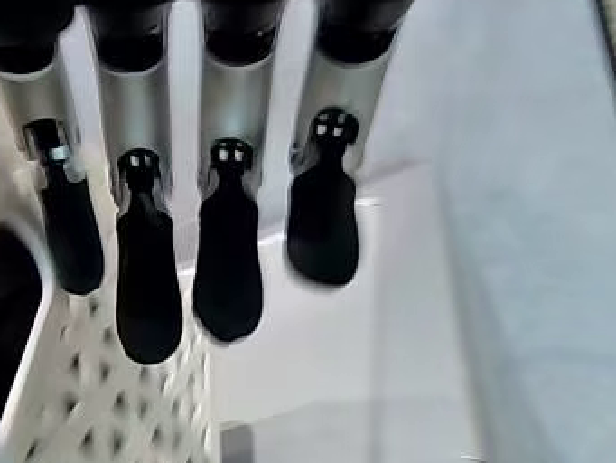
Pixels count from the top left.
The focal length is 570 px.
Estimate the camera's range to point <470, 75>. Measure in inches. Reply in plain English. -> The distance from the camera to point <470, 75> is 17.7 inches.
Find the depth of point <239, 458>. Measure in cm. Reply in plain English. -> The distance from the camera to point <239, 458> is 27.9 centimetres.
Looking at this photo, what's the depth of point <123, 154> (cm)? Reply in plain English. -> The range from the camera to point <123, 154> is 11.4 centimetres.
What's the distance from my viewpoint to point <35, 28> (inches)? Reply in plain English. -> Measured from the camera, point <35, 28> is 2.6 inches away.
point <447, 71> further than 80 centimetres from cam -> No.
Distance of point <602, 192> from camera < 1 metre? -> Yes.
